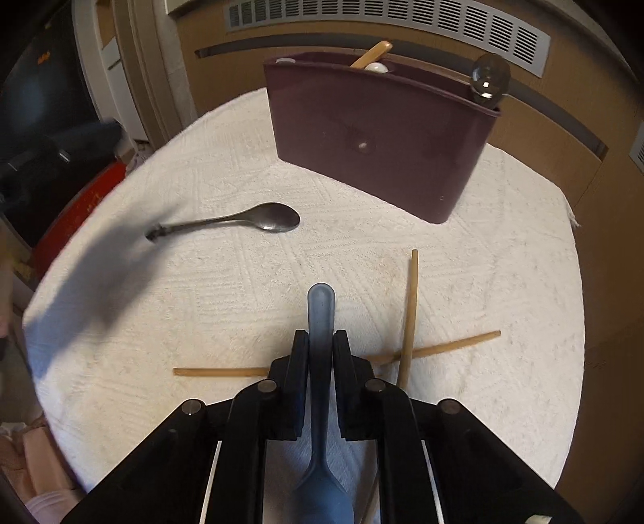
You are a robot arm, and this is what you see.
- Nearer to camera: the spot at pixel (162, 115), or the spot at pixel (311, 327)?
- the spot at pixel (311, 327)
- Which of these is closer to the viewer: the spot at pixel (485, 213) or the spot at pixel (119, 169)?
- the spot at pixel (485, 213)
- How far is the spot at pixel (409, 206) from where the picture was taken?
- 18.2cm
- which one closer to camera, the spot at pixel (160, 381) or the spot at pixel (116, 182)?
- the spot at pixel (160, 381)
